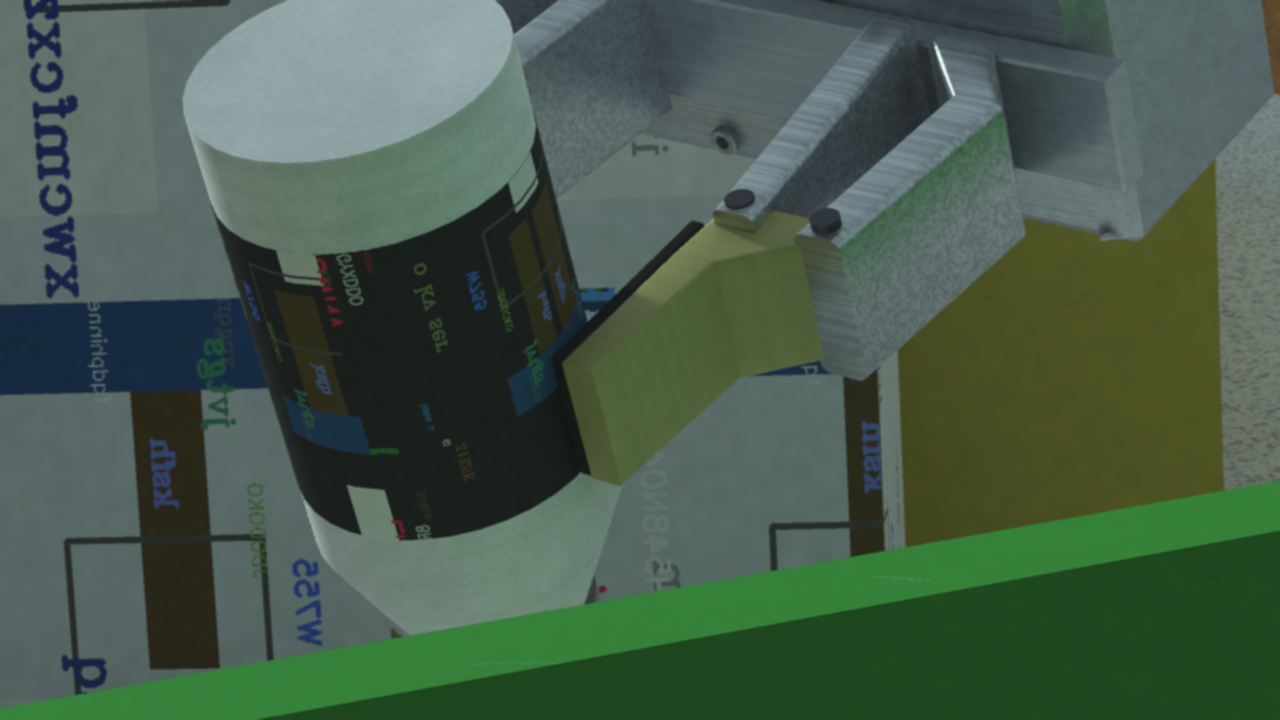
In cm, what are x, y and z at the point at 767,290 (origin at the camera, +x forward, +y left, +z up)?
(63.8, -1.8, 1.0)

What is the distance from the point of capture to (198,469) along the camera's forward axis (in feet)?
2.93

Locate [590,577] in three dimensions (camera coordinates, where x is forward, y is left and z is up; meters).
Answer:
(0.655, 0.007, -0.032)

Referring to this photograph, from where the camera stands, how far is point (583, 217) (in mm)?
874

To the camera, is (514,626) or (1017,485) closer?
(514,626)

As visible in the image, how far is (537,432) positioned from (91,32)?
0.28 meters

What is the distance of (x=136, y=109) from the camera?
881 millimetres

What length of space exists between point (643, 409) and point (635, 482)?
0.25 meters

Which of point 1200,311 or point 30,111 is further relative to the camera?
point 1200,311

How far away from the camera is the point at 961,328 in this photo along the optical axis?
976mm

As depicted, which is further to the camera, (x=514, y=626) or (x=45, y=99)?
(x=45, y=99)

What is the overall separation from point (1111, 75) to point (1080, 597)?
0.20 meters

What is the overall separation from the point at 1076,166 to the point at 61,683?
12.40 inches

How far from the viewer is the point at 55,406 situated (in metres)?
0.89

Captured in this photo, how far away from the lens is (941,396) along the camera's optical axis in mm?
979

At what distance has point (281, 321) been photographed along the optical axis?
2.016ft

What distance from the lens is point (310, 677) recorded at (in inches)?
17.00

